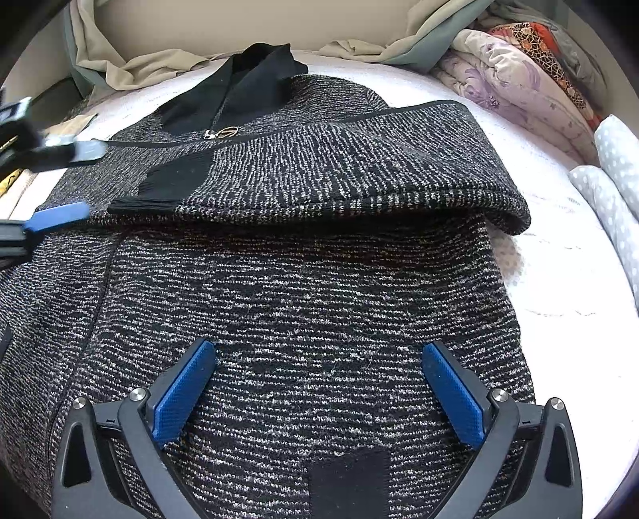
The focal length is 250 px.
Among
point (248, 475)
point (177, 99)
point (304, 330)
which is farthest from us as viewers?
point (177, 99)

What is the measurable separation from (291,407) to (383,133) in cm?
19.6

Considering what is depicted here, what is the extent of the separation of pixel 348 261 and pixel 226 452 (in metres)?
0.11

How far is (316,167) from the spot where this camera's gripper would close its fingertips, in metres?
0.11

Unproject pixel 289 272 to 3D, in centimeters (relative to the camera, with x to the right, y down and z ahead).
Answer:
(-1.4, -0.1, 12.8)

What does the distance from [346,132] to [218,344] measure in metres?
0.17

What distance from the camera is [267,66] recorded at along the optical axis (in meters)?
0.28

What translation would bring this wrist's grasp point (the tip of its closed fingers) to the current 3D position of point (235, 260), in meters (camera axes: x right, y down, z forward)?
(-0.046, -0.044, 0.004)

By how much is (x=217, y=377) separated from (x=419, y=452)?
0.09 m

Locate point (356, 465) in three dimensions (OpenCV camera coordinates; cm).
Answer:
(1.6, 7.5, 7.4)

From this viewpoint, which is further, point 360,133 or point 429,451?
point 360,133

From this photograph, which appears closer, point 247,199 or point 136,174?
point 247,199

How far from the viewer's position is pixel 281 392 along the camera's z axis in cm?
9.3

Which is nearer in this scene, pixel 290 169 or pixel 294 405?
pixel 294 405

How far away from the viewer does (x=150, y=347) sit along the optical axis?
0.10 metres

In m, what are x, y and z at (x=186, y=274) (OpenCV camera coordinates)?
(-0.075, 0.000, 0.130)

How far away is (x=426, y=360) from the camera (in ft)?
0.31

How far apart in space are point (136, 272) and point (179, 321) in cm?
5.4

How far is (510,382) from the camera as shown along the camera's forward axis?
0.269 feet

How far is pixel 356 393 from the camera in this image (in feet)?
0.30

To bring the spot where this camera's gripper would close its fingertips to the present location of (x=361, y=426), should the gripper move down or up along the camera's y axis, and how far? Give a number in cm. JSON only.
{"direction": "down", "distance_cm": 2.5}

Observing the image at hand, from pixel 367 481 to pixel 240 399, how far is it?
0.06 meters

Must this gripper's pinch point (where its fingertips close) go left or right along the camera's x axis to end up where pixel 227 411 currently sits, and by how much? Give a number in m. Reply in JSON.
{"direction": "left", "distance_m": 0.038}

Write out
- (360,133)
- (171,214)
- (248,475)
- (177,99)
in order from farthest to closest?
(177,99) > (360,133) > (171,214) > (248,475)

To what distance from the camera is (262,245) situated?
0.14 meters

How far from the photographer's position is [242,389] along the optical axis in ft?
0.31

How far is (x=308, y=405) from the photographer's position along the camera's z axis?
3.51 inches
